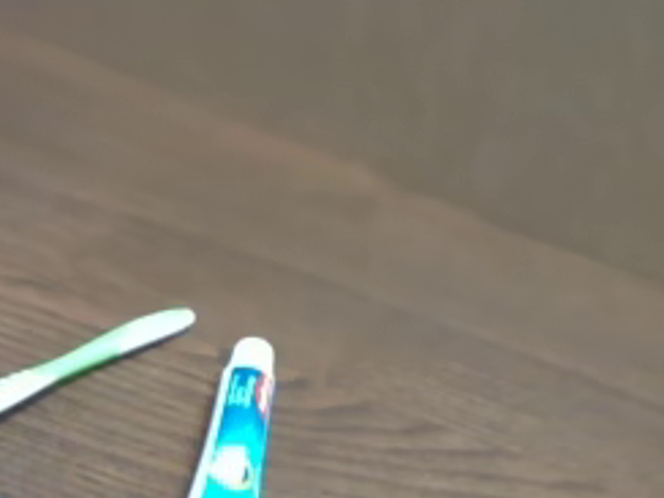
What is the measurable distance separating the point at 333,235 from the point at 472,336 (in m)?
0.10

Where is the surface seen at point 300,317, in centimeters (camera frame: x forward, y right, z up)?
(43.7, -1.3, -3.3)

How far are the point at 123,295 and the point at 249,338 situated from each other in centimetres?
5.7

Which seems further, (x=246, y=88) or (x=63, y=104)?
(x=246, y=88)

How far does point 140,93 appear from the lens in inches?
23.96

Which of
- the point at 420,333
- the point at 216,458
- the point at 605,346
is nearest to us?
the point at 216,458

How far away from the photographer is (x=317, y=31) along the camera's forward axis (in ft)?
1.91

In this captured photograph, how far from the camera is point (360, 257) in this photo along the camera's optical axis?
1.658 ft

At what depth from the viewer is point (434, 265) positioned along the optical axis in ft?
1.72

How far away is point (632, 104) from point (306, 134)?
216 millimetres

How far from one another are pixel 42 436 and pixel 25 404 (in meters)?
0.02

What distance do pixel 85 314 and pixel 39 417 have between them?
67 millimetres

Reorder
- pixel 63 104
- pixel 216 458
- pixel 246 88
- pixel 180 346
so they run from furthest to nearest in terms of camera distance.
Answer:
pixel 246 88 → pixel 63 104 → pixel 180 346 → pixel 216 458

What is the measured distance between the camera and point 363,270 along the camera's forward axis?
0.49 meters

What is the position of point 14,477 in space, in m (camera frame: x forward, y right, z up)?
(0.310, -0.102, -0.076)

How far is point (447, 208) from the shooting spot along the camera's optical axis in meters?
0.60

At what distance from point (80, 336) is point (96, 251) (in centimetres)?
6.5

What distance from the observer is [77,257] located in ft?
1.42

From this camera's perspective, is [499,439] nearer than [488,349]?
Yes

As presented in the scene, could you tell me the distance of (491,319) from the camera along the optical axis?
48.9 centimetres

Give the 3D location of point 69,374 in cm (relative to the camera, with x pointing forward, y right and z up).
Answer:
(35.5, -9.6, -4.8)

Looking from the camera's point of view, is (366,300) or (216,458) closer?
(216,458)

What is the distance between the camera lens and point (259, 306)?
43.7cm
